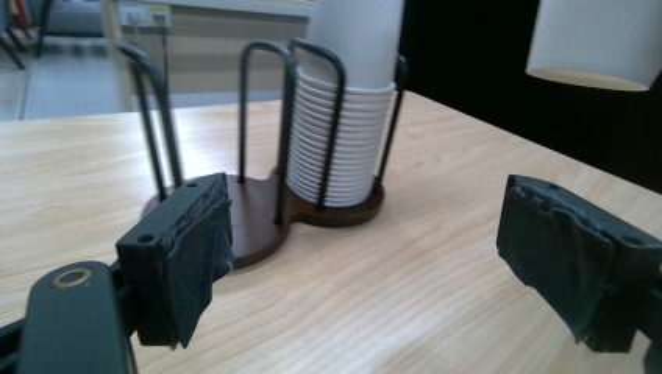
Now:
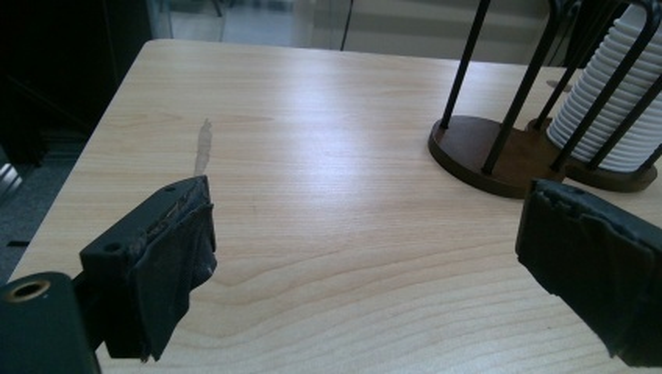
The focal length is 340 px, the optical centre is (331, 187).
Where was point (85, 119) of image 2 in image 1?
out of view
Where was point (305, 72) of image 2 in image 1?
[6, 155]
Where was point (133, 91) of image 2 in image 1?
out of view
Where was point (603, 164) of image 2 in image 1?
[328, 203]
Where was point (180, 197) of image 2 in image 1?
on the gripper
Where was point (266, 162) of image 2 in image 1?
out of view
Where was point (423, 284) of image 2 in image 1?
out of view
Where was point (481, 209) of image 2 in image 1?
hidden
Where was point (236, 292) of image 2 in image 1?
out of view
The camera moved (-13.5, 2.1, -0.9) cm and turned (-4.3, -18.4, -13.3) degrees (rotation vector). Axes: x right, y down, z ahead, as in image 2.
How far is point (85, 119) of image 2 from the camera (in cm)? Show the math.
In image 1: out of view, so can't triangulate
Estimated depth ≈ 117.3 cm
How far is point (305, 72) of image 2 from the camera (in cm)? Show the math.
In image 1: (6, 155)
Lens distortion: small
With the camera's turn undone = (6, 155) rotated by (4.3, 18.4, 13.3) degrees = (181, 89)
Disparity in x = 181 − 305 = -124 px
Pixels from centre = 181 − 331 = -150 px
Depth = (focal length × move right − pixels from centre × move ahead) ÷ disparity = (340 × (-13.5) − (-150) × (-0.9)) ÷ (-124) = (-4590 − 135) ÷ (-124) = -4725 ÷ (-124) = 38.1 cm
